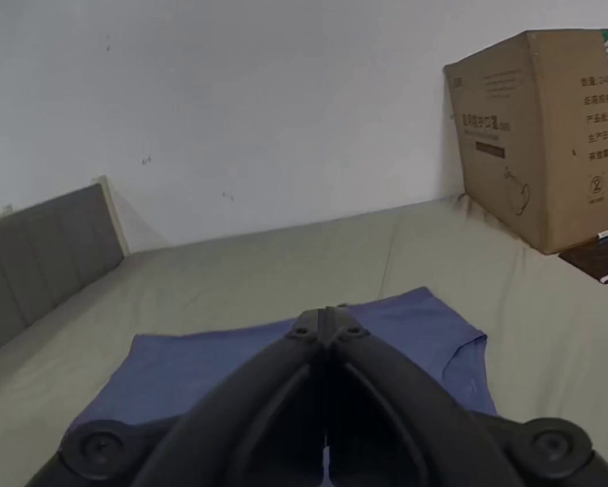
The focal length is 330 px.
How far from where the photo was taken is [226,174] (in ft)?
4.093

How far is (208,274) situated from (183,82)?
75.5 cm

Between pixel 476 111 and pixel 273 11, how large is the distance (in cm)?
81.5

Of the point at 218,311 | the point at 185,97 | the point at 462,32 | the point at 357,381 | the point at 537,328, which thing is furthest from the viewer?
the point at 185,97

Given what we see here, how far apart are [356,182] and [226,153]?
0.517 m

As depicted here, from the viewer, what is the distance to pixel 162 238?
4.558 feet

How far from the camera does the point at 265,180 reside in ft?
4.063

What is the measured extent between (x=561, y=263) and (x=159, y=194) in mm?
1412

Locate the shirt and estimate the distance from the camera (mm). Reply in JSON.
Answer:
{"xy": [187, 362], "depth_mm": 587}

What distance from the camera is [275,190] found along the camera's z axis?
49.20 inches

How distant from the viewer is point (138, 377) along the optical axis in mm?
555

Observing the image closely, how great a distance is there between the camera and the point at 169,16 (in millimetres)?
1025

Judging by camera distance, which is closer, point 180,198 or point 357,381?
point 357,381

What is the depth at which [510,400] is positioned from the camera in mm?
341

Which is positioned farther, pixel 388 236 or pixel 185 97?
pixel 185 97

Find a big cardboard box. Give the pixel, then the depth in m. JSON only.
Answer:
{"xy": [571, 137], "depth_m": 0.503}

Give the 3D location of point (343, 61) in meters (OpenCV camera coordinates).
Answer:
(0.142, -0.647, 1.040)

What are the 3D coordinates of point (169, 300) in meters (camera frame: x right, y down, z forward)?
(-0.372, 0.170, 0.864)

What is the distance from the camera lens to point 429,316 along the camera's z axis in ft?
1.822
